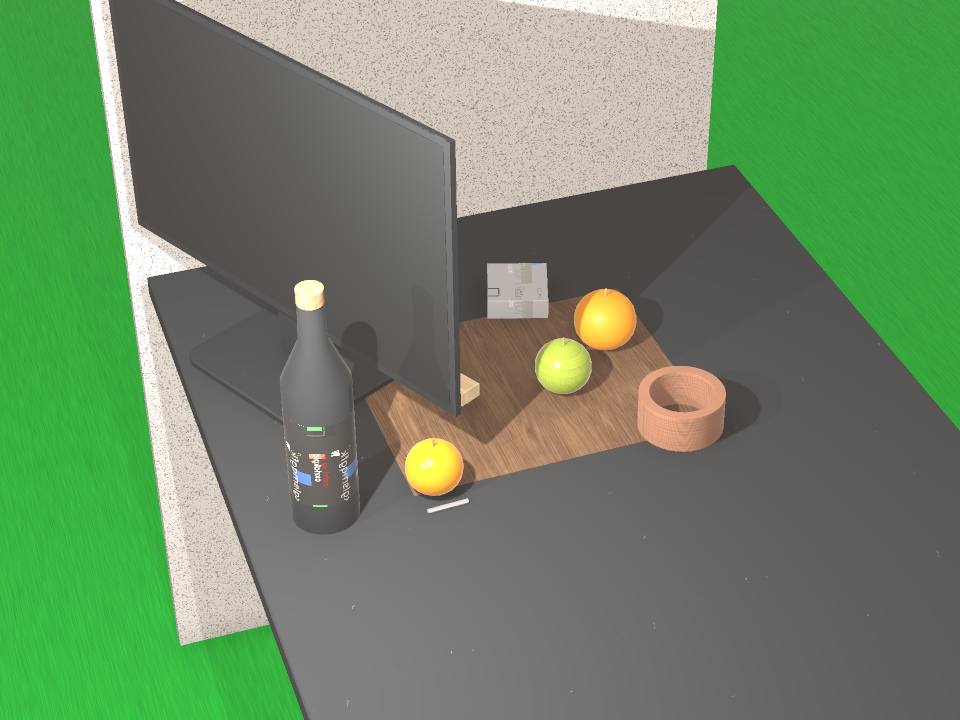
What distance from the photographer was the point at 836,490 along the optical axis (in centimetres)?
226.5

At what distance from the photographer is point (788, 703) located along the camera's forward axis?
79.01 inches

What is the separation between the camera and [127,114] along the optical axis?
2.469 metres

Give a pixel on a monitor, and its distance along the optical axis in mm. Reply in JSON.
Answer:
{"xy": [293, 203], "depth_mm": 2291}

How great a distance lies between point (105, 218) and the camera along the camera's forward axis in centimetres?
414.3

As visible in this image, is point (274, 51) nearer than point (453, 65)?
Yes

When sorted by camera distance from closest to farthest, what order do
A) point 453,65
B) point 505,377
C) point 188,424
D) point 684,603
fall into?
point 684,603 → point 505,377 → point 453,65 → point 188,424

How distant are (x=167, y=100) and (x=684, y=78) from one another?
0.808 m

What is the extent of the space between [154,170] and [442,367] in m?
0.502

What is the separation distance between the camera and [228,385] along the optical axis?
2418 mm

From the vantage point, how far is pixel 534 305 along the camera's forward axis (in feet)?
8.275

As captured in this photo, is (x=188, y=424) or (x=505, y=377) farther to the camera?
(x=188, y=424)

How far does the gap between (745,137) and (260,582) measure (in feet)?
8.088

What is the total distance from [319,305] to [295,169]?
252 mm

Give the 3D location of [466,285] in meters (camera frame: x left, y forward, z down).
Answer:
(0.017, 2.595, -0.095)

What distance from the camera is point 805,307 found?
2.548 m

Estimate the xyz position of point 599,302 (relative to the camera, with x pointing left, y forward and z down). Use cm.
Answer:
(-14.4, 244.2, -6.9)

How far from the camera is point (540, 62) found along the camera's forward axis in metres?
2.757
